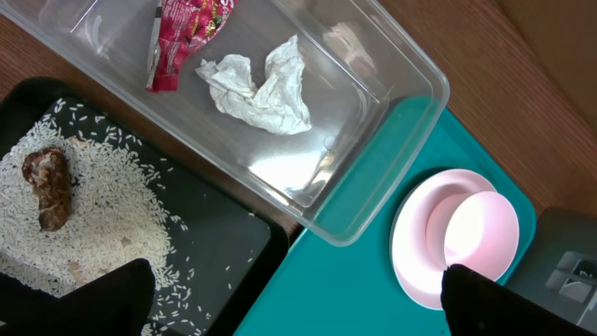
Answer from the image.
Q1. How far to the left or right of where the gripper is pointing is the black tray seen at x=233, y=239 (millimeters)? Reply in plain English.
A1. Seen from the wrist camera, the black tray seen at x=233, y=239 is offset from the fingertips by 72mm to the left.

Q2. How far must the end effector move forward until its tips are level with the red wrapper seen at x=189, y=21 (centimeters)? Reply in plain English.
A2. The remaining forward travel before the fingers are even with the red wrapper seen at x=189, y=21 is 23.8cm.

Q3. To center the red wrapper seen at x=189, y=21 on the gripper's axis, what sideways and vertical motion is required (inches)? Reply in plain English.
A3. Aligning the claw with the red wrapper seen at x=189, y=21 in the tool frame takes 4.0in to the left and 2.8in up.

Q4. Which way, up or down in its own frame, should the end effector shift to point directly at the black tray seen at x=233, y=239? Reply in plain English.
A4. For pointing at the black tray seen at x=233, y=239, the required vertical shift in the gripper's own frame is down.

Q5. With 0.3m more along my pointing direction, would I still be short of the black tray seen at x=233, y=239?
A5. no

